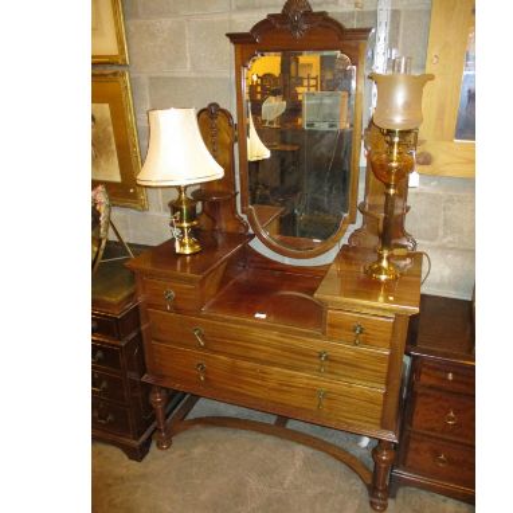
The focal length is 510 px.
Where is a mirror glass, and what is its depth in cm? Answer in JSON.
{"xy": [300, 144], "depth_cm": 193.7}
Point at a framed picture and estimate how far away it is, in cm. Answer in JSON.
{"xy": [116, 140], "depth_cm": 230.6}
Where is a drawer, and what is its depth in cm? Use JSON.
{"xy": [273, 348], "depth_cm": 179.6}
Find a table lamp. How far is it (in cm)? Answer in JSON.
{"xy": [394, 149], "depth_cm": 160.1}
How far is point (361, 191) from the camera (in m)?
1.965
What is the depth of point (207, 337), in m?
1.873
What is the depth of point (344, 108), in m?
1.846
